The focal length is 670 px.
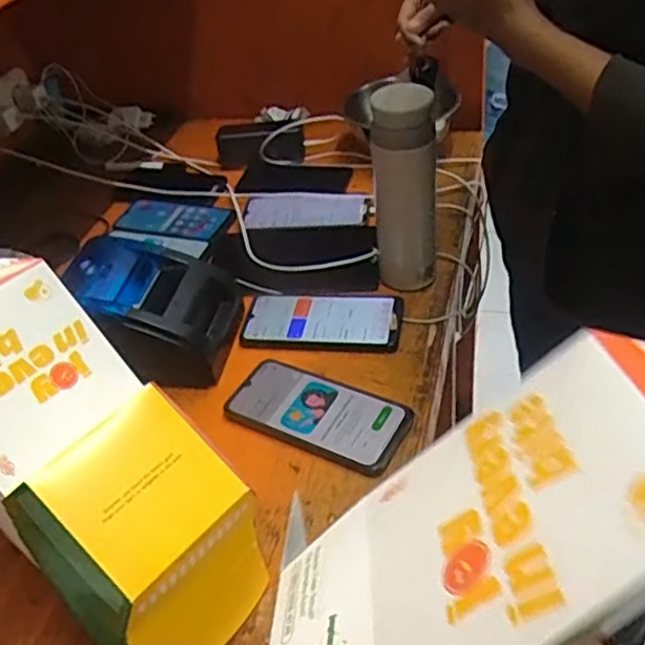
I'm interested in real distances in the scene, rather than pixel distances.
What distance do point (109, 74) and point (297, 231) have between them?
601 mm

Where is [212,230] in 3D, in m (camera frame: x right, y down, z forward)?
(-0.152, -0.127, 0.933)

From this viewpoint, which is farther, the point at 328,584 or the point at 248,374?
the point at 248,374

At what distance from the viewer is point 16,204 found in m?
1.003

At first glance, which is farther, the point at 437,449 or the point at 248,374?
the point at 248,374

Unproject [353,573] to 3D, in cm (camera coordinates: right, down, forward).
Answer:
(1.1, 8.8, 23.7)

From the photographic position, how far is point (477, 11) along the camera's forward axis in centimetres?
55.2

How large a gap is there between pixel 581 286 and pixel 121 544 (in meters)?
0.447

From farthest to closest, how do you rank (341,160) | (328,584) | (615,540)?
1. (341,160)
2. (328,584)
3. (615,540)

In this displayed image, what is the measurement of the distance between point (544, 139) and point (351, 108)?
19.00 inches

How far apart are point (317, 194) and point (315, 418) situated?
0.411 meters

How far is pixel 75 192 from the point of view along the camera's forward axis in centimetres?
101.8

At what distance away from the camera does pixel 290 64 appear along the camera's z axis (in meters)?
1.159

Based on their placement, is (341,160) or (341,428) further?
(341,160)

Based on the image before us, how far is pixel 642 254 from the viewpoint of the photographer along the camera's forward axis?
567 millimetres

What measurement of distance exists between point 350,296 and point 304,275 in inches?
3.04

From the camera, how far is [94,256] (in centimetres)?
72.0

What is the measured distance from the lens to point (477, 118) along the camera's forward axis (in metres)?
1.047

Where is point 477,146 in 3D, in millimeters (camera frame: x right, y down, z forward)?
(238, -271, 1038)

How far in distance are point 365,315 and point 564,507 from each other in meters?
0.561

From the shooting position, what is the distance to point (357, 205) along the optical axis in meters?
0.928

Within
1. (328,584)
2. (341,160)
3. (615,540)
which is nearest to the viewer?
(615,540)

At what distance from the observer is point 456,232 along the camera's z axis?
880 millimetres
